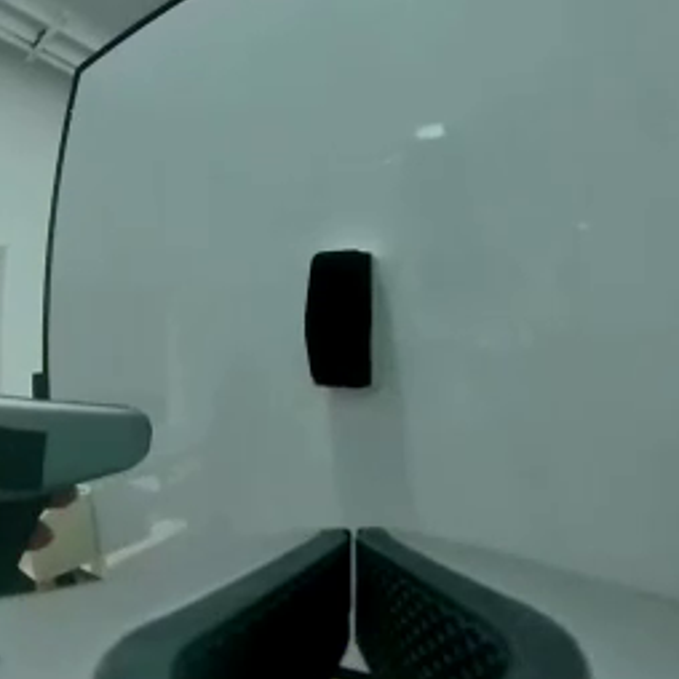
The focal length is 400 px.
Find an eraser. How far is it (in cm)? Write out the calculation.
Position in the image: (338, 316)
Opposite edges: (339, 252), (339, 388)
Size in the image = 388 - 252 = 136 px
True size: about 11.1 cm
Distance from the camera = focal length * true size / size in the image = 400 * 11.1 / 136 = 32.6 cm
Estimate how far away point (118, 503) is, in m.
0.464
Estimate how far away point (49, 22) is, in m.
1.399
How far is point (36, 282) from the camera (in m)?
1.824
